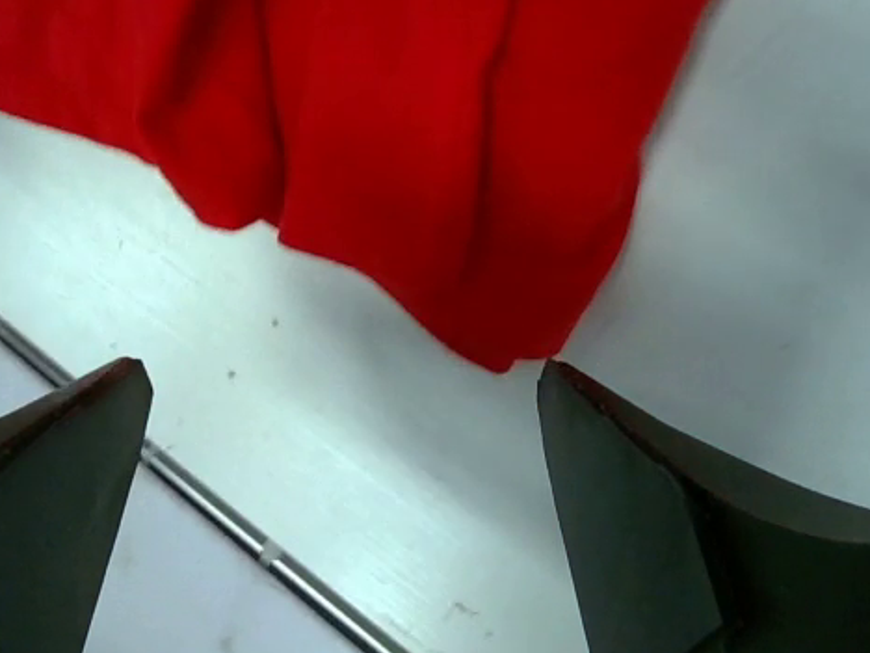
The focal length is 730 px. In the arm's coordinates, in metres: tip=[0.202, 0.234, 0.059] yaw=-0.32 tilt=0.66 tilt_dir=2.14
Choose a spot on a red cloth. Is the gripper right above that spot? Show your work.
Red cloth: pixel (393, 49)
Going straight down, the gripper lands at: (427, 301)
Gap right in the picture ≈ -0.012 m
Gap up in the picture ≈ 0.058 m
Picture right, in the arm's axes = (cos(yaw), sin(yaw)) = (cos(-0.32), sin(-0.32)) = (0.949, -0.315)
Picture up, in the arm's axes = (-sin(yaw), cos(yaw)) = (0.315, 0.949)
Move = gap right · picture right + gap up · picture up = -0.012 · (0.949, -0.315) + 0.058 · (0.315, 0.949) = (0.007, 0.059) m
New position = tip + move = (0.202, 0.234) + (0.007, 0.059) = (0.209, 0.293) m
Length of the move = √(0.007² + 0.059²) = 0.059 m
Lined up (within 0.02 m)? 0.059 ≥ 0.02, so no
